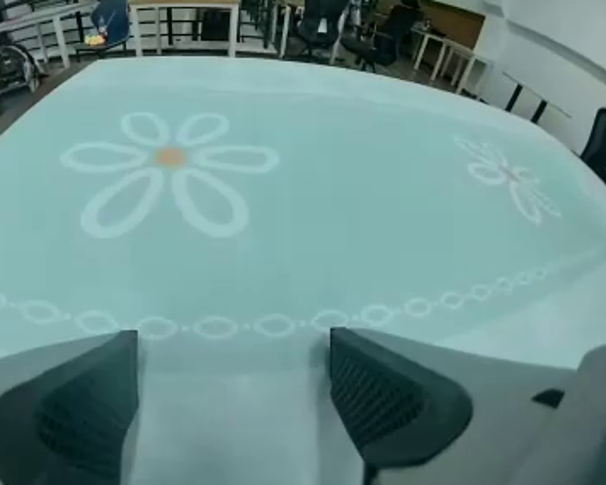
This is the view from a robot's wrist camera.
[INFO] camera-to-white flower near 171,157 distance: 18 cm.
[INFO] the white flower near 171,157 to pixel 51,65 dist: 398 cm.
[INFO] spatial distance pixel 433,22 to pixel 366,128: 648 cm.
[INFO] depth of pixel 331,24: 228 cm.
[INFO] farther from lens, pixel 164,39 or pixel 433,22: Pixel 433,22.
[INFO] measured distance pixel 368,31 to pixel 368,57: 36 cm.
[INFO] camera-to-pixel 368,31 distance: 236 cm.
